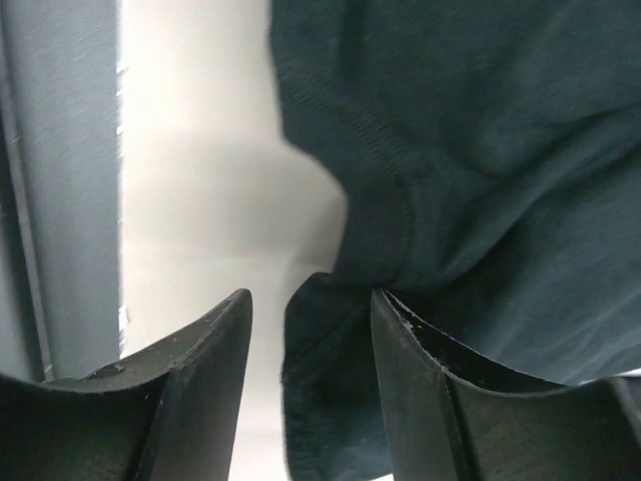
<question>From where the camera stands, is pixel <303, 437> or the black t-shirt at <480, 150> closer?</question>
<answer>The black t-shirt at <480, 150></answer>
<question>please estimate depth for pixel <446, 109></question>
<answer>~127 mm</answer>
<question>What distance is there between the black t-shirt at <480, 150> and pixel <212, 233>?</question>
<answer>~105 mm</answer>
<question>Could you check which is nearer to the camera, pixel <394, 317> or pixel <212, 233>?</question>
<answer>Pixel <394, 317></answer>
<question>Compared with pixel <194, 87>, is pixel <317, 169> farther from the camera?</question>
<answer>Yes</answer>
<question>the depth at pixel <49, 169>?</question>
<answer>~138 mm</answer>
<question>Taking depth into account, what's the distance between pixel <303, 437> and pixel <194, 87>?</question>
<answer>~143 mm</answer>
